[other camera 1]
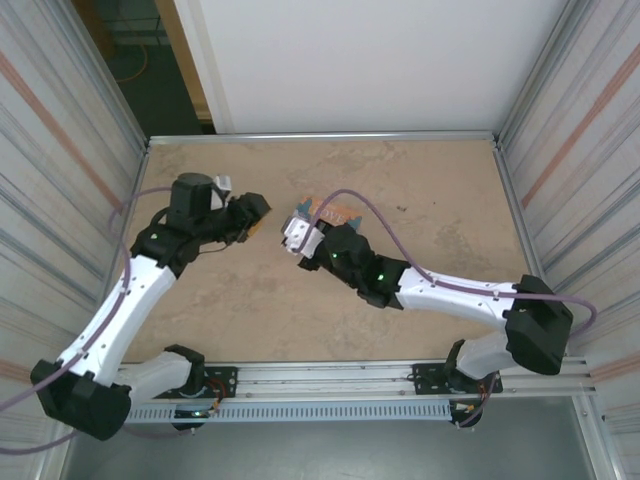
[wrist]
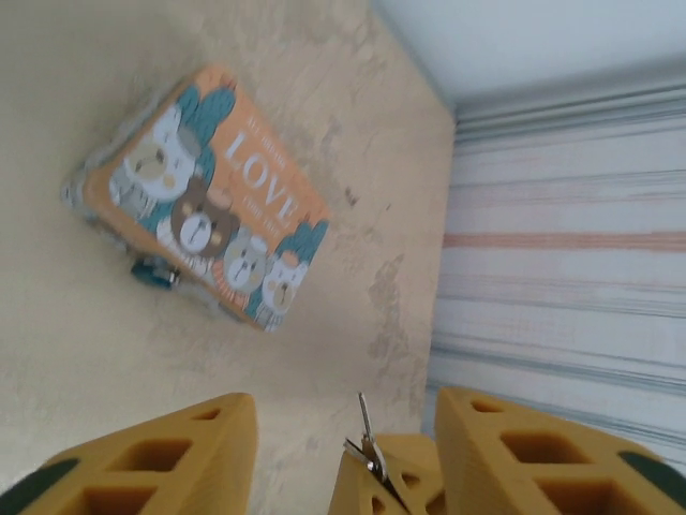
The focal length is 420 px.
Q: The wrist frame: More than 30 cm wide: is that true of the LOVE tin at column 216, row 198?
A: No
